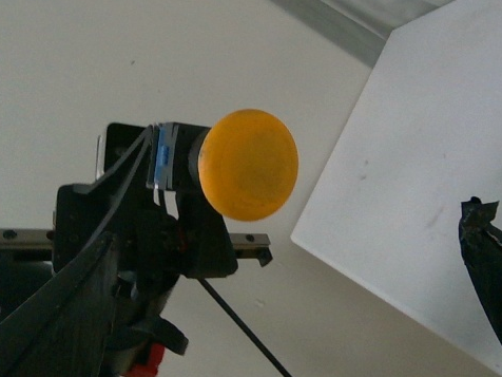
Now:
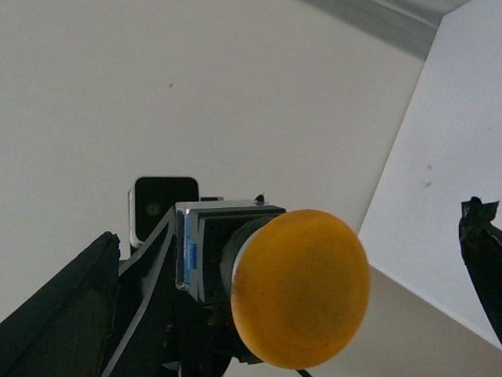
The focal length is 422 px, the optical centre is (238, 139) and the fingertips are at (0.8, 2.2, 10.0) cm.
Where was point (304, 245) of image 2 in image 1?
[253, 130]
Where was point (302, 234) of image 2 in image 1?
[253, 122]
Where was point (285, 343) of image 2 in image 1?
[233, 195]
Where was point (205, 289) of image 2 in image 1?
[173, 180]
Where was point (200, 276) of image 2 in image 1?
[170, 169]
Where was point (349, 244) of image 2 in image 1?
[285, 138]
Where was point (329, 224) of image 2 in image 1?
[272, 119]
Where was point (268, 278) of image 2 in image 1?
[227, 148]
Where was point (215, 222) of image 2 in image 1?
[186, 127]
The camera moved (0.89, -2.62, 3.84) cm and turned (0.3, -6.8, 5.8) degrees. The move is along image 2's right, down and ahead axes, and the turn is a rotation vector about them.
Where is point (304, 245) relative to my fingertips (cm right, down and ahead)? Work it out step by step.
In image 1: (253, 130)
Lens distortion: small
With the camera's turn undone = (253, 130) rotated by (-0.3, 6.8, -5.8) degrees = (303, 128)
Parallax in y = 128 − 245 = -117 px
Pixels from centre = 128 − 139 = -11 px
Depth = (focal length × move down − pixels from centre × move ahead) ÷ parallax = (422 × (-2.62) − (-11) × 3.84) ÷ (-117) = (-1105.64 − (-42.24)) ÷ (-117) = -1063.4 ÷ (-117) = 9.1 cm
Right of the camera = (x − centre x) × depth ÷ focal length = (304 − 238) × 9.1 ÷ 422 = 1.4 cm
Down from the camera = (y − centre y) × depth ÷ focal length = (245 − 139) × 9.1 ÷ 422 = 2.3 cm
Offset = (right, down, depth) − fingertips = (1.4, 2.3, 9.1) − (0.8, 2.2, 10.0) = (0.6, 0.1, -0.9) cm
Is that point where the fingertips would close? yes
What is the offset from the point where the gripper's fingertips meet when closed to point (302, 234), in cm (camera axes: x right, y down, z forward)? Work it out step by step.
In image 1: (253, 122)
Lens distortion: small
With the camera's turn undone = (253, 122) rotated by (-0.3, 6.8, -5.8) degrees = (302, 120)
Parallax in y = 120 − 234 = -114 px
Pixels from centre = 120 − 139 = -19 px
Depth = (focal length × move down − pixels from centre × move ahead) ÷ parallax = (422 × (-2.62) − (-19) × 3.84) ÷ (-114) = (-1105.64 − (-72.96)) ÷ (-114) = -1032.68 ÷ (-114) = 9.1 cm
Right of the camera = (x − centre x) × depth ÷ focal length = (302 − 238) × 9.1 ÷ 422 = 1.4 cm
Down from the camera = (y − centre y) × depth ÷ focal length = (234 − 139) × 9.1 ÷ 422 = 2.0 cm
Offset = (right, down, depth) − fingertips = (1.4, 2.0, 9.1) − (0.8, 2.2, 10.0) = (0.6, -0.2, -0.9) cm
Is that point where the fingertips would close? yes
